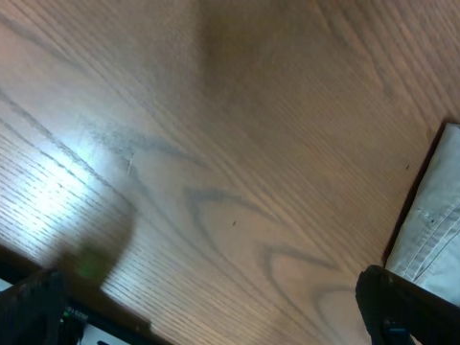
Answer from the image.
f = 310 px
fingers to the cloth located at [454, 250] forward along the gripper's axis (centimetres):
20.9
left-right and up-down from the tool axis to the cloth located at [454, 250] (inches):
11.0 to the right; 6.4 down
